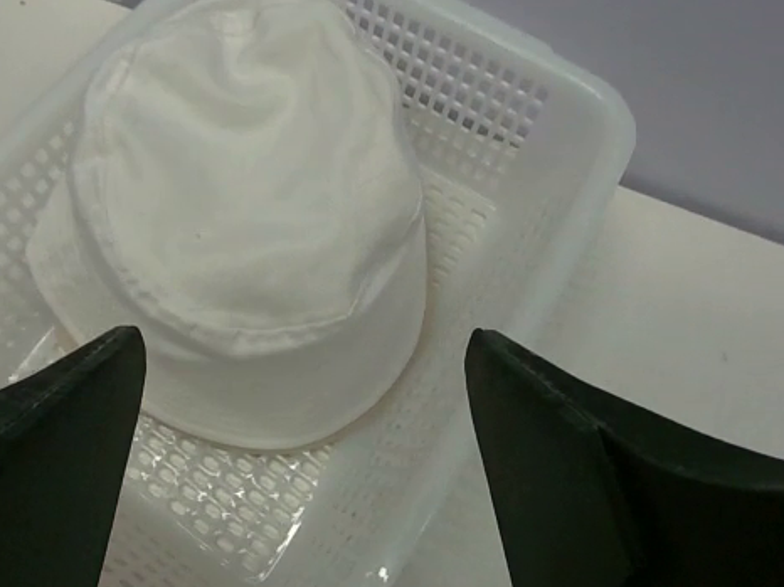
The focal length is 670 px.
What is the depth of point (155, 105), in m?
0.273
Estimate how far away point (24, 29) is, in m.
0.484
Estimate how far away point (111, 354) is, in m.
0.126
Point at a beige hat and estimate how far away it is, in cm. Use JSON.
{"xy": [234, 214], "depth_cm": 26.0}
